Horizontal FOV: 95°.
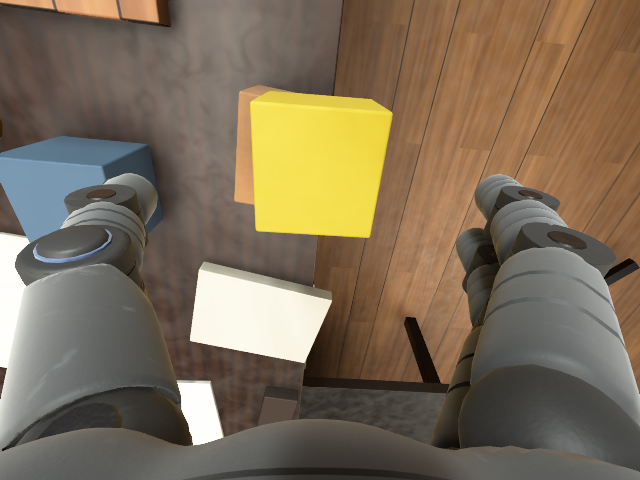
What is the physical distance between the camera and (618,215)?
47.27 inches

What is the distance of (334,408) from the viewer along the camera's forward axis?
3.624 ft

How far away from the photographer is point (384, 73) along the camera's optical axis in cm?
93.3

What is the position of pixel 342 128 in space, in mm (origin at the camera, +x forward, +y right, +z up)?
(162, 12, 62)

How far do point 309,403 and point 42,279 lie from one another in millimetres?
1176

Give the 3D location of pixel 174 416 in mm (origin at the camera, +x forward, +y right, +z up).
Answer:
(54, -27, -33)

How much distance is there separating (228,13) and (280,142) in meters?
0.177

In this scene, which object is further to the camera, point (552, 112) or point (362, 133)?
point (552, 112)

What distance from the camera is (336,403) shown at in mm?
1088

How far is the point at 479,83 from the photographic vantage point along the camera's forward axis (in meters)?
0.950

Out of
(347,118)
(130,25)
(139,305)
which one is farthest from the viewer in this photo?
(130,25)

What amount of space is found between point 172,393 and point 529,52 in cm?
124.7

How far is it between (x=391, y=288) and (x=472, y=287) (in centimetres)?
130.9

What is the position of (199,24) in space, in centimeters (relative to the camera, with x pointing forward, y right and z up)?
(25.9, -10.6, 19.0)

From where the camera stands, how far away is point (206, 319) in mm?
416

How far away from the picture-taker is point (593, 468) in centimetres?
3.3

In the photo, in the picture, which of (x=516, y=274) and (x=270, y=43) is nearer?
(x=516, y=274)

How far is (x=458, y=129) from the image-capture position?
1.022 metres

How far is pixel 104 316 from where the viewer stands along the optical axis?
6.4 centimetres

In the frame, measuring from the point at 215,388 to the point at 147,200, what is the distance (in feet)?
1.654

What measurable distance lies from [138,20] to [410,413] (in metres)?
1.324

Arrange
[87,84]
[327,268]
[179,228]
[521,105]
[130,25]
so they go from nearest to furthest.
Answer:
1. [130,25]
2. [87,84]
3. [179,228]
4. [521,105]
5. [327,268]

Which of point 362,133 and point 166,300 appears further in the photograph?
point 166,300
